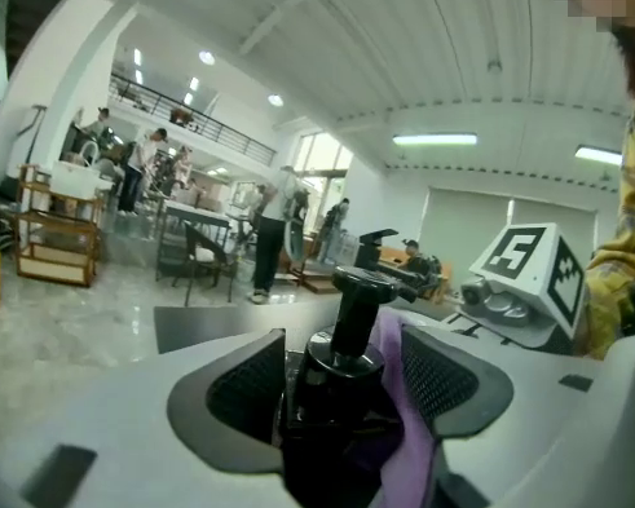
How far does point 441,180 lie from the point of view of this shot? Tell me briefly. 3.48 metres, roughly.
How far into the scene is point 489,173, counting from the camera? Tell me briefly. Somewhere near 2.76 metres.
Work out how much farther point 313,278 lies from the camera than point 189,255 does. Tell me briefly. Approximately 1.69 metres.
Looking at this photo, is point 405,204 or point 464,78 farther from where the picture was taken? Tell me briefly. Point 405,204 is further away.
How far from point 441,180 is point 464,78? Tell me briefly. Approximately 2.56 metres.
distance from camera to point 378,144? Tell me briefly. Point 378,144 sits about 3.39 metres away.
